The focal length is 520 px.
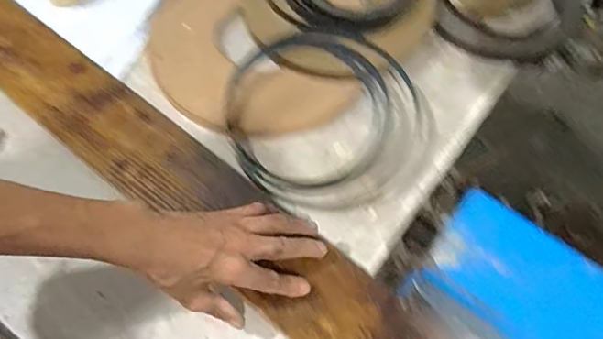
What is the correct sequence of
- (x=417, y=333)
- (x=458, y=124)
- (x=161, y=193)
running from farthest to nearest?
(x=458, y=124), (x=161, y=193), (x=417, y=333)

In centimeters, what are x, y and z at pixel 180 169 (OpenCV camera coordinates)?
(-13.6, 0.1, 57.7)

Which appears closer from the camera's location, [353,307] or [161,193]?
[353,307]

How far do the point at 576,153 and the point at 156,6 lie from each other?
1.443 m

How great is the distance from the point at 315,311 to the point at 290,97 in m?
0.274

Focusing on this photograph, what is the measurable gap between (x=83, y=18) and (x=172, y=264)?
449 millimetres

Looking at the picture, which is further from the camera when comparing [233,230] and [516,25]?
[516,25]

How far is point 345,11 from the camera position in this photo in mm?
711

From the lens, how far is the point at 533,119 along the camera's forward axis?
172.4cm

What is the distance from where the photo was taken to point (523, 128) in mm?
1739

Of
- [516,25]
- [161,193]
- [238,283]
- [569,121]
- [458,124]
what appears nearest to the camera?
[238,283]

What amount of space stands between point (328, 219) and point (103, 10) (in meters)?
0.437

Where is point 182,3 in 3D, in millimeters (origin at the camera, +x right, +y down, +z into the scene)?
(-163, -229, 710)

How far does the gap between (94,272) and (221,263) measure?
0.189 metres

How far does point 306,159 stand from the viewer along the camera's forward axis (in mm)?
621

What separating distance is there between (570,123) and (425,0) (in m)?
1.190

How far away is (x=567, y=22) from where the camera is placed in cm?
176.4

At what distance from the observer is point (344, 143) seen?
0.635 metres

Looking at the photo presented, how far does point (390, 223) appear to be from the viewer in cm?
58.2

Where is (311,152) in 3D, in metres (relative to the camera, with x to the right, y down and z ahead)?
(0.012, -0.021, 0.627)

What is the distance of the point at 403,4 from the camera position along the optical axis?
2.306 ft

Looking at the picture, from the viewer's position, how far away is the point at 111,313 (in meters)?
0.521

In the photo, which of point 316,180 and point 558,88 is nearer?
point 316,180
